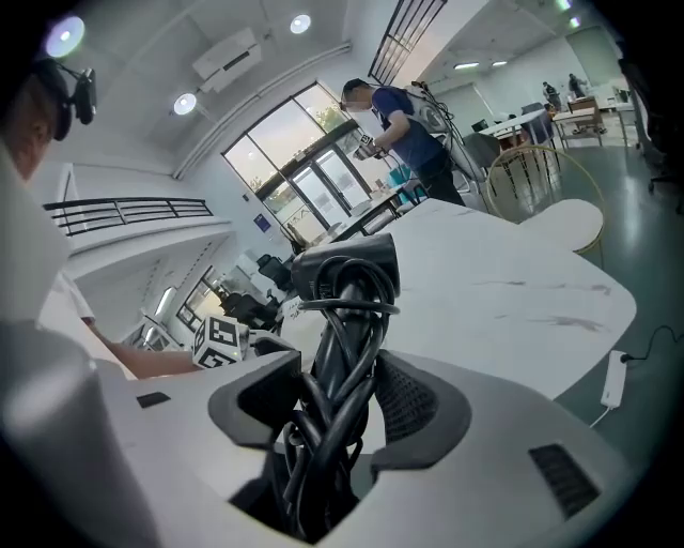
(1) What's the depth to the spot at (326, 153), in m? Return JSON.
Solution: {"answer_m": 3.976}
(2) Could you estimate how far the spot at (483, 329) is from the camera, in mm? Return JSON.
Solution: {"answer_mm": 153}
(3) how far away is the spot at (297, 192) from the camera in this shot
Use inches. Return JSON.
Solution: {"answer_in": 164.7}
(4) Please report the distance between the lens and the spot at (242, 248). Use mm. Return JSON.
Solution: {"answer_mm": 4201}
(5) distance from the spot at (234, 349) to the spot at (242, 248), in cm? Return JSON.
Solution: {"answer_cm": 482.8}
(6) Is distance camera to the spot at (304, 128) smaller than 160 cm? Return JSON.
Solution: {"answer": false}
